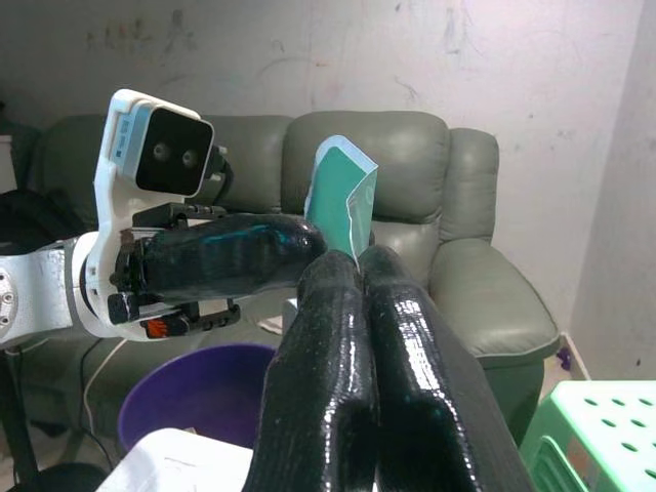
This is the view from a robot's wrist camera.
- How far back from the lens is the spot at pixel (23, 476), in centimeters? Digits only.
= 103.6
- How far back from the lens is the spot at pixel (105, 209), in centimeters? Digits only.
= 19.1
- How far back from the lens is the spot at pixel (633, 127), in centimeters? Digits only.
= 116.5
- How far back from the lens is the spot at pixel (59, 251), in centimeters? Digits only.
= 21.8
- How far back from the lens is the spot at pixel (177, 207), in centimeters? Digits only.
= 18.1
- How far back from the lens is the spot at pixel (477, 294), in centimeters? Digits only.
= 93.1
